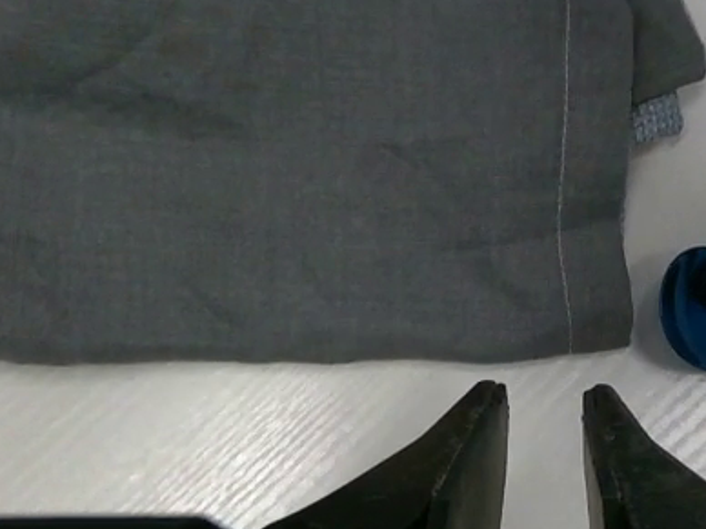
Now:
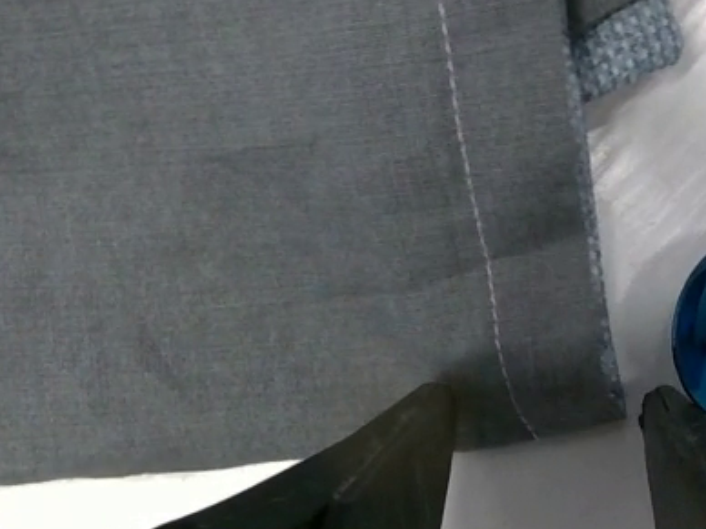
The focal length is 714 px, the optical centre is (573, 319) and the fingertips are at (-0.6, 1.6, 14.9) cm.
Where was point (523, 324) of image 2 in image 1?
[578, 272]
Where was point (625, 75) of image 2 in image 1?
[651, 135]
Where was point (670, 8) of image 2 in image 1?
[679, 102]
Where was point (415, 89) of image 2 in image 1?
[543, 117]
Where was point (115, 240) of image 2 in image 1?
[297, 193]
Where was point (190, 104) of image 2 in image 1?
[382, 108]
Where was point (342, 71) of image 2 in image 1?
[500, 100]
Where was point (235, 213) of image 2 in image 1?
[390, 185]
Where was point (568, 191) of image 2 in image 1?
[617, 191]
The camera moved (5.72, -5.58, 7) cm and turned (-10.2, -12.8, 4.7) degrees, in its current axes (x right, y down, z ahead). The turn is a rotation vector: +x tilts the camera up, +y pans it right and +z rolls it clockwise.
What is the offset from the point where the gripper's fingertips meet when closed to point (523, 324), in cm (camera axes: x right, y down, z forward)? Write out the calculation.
Match in image 1: (578, 272)
Lens distortion: small
With the camera's turn undone = (578, 272) rotated by (10.2, 12.8, -4.7) degrees = (734, 131)
Disparity in x = 734 - 523 = 211 px
Pixels from centre = 734 - 573 = 161 px
Depth = (focal length × move right - pixels from centre × move ahead) / disparity = (714 × 5.72 - 161 × 7) / 211 = (4084.08 - 1127) / 211 = 2957.08 / 211 = 14.0 cm
Right of the camera = (x - centre x) × depth / focal length = (523 - 573) × 14.0 / 714 = -1.0 cm
Down from the camera = (y - centre y) × depth / focal length = (324 - 319) × 14.0 / 714 = 0.1 cm
From the fingertips = (right, down, depth) - fingertips = (-1.0, 0.1, 14.0) - (-0.6, 1.6, 14.9) = (-0.4, -1.5, -0.9) cm
Between the fingers? maybe
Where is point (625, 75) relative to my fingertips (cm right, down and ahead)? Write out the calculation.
Match in image 1: (651, 135)
Lens distortion: small
With the camera's turn undone = (651, 135) rotated by (10.2, 12.8, -4.7) degrees = (808, -36)
Disparity in x = 808 - 625 = 183 px
Pixels from centre = 808 - 573 = 235 px
Depth = (focal length × move right - pixels from centre × move ahead) / disparity = (714 × 5.72 - 235 × 7) / 183 = (4084.08 - 1645) / 183 = 2439.08 / 183 = 13.3 cm
Right of the camera = (x - centre x) × depth / focal length = (625 - 573) × 13.3 / 714 = 1.0 cm
Down from the camera = (y - centre y) × depth / focal length = (75 - 319) × 13.3 / 714 = -4.5 cm
From the fingertips = (right, down, depth) - fingertips = (1.0, -4.5, 13.3) - (-0.6, 1.6, 14.9) = (1.6, -6.1, -1.6) cm
Between the fingers? no
